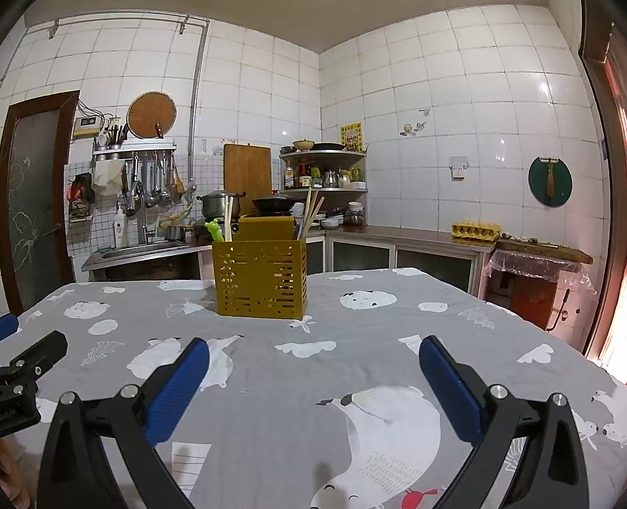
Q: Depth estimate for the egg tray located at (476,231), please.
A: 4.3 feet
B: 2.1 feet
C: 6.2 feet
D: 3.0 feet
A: A
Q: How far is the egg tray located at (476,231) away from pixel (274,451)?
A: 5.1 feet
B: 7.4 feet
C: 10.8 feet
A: A
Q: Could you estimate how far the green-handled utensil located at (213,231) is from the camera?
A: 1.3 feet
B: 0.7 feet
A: A
